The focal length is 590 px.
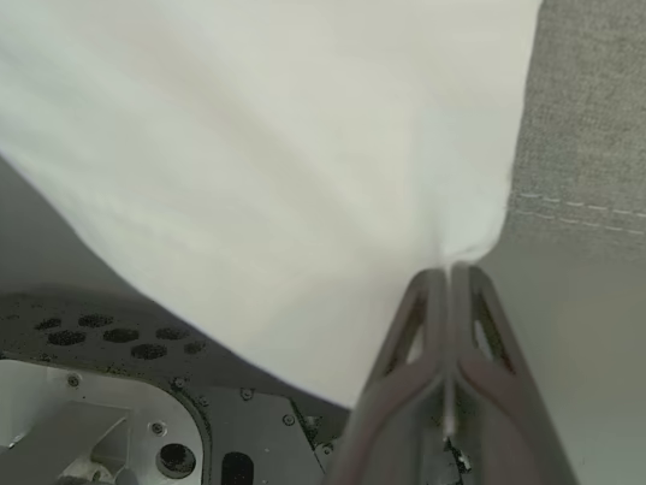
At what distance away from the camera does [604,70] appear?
0.410 ft

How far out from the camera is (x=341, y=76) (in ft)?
0.37

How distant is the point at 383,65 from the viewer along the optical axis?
111 mm

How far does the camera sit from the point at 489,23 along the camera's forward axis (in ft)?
0.35

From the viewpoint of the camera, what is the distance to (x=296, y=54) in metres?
0.11

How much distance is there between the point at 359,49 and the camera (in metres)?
0.11

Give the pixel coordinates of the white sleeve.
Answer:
[231, 102]

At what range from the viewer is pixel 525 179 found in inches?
5.55
